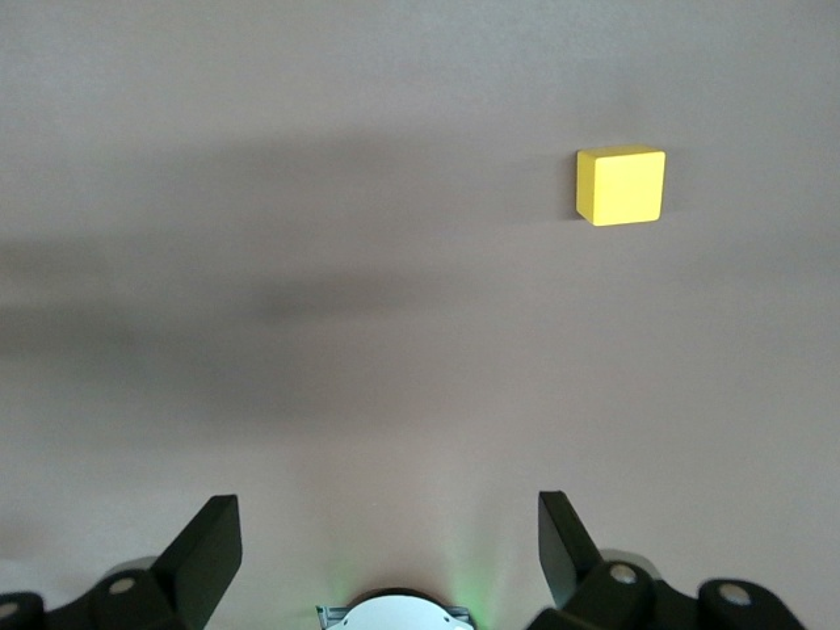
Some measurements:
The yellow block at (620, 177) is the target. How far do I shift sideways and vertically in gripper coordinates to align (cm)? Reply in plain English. You'd move 15.5 centimetres to the right and 13.6 centimetres up.
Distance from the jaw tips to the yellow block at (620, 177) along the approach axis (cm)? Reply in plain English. 21.7 centimetres forward.
